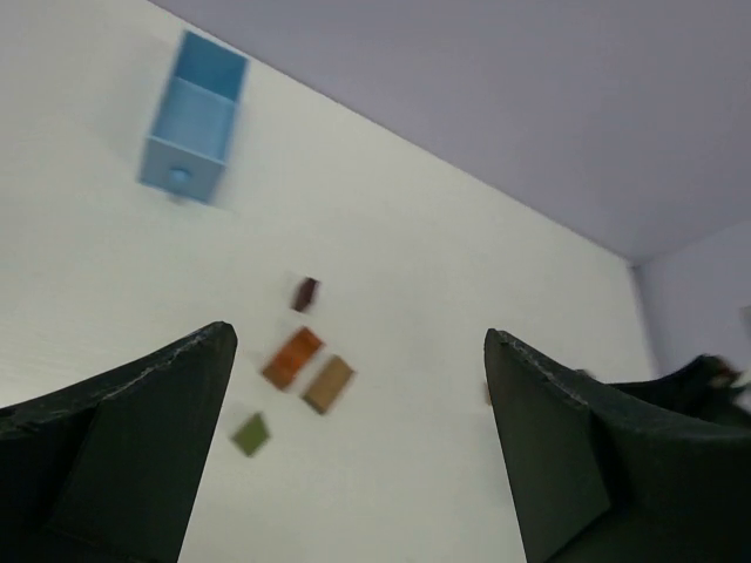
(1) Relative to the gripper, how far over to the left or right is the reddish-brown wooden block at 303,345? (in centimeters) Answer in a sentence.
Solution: The off-center distance of the reddish-brown wooden block at 303,345 from the gripper centerline is 7.0 centimeters left.
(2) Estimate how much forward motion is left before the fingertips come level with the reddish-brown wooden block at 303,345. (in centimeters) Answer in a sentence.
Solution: The remaining forward travel before the fingers are even with the reddish-brown wooden block at 303,345 is 17.2 centimeters.
